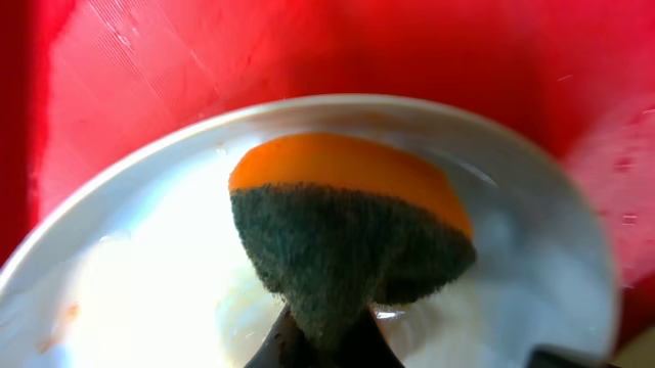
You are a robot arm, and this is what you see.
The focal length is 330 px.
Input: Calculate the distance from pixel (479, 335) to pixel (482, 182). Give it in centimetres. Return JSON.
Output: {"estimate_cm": 6.2}
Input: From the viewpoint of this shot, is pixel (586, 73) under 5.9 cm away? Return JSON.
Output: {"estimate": false}
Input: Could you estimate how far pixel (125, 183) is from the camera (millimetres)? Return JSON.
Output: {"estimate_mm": 83}
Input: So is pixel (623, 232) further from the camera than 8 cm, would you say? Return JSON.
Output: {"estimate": true}
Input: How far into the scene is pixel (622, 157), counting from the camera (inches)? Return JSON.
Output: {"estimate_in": 4.3}
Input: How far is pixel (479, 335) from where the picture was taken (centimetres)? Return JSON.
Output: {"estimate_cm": 12.2}
